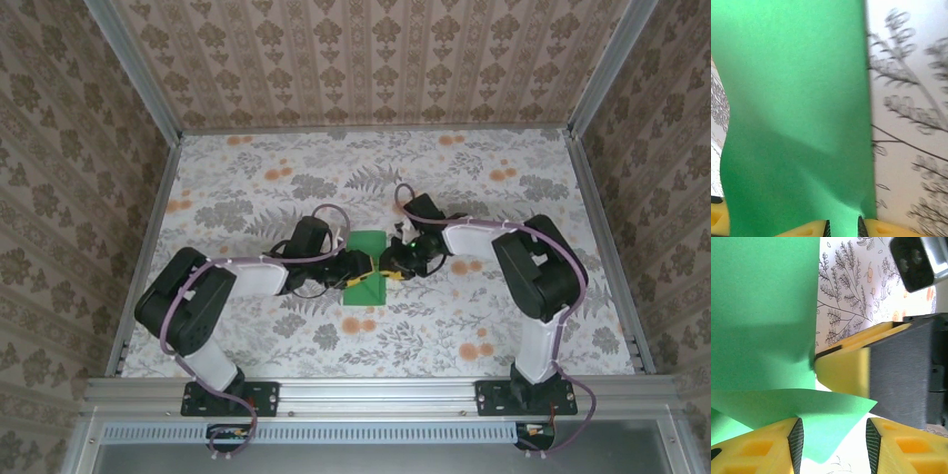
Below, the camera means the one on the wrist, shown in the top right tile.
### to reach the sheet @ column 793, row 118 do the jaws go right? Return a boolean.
False

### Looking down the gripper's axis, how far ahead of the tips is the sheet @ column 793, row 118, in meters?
0.020

